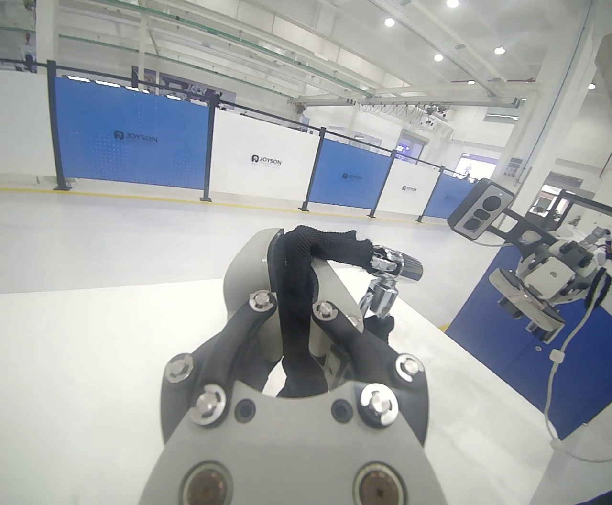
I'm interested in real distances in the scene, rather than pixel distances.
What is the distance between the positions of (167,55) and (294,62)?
2684 mm

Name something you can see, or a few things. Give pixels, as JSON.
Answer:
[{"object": "lock", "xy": [394, 270]}]

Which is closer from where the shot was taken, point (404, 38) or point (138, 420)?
point (138, 420)

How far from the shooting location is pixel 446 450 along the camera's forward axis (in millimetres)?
300

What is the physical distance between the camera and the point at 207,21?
395.6 cm

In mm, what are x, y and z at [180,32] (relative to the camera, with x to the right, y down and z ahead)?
(-2263, -4302, 4137)

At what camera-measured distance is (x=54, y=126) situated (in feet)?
6.751

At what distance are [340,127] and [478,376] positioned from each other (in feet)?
21.364

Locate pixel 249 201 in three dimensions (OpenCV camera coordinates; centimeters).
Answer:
(-69.8, -77.1, 340.2)

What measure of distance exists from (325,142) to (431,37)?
2.904m

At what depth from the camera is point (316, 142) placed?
3.110m

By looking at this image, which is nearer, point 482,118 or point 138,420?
point 138,420

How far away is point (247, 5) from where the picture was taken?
12.586 ft

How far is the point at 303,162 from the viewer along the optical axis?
3.201m

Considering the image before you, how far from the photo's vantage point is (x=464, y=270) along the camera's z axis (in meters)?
2.974

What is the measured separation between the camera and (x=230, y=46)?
184.34 inches

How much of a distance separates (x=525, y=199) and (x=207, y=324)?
5.753 metres

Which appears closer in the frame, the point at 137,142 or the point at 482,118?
the point at 137,142
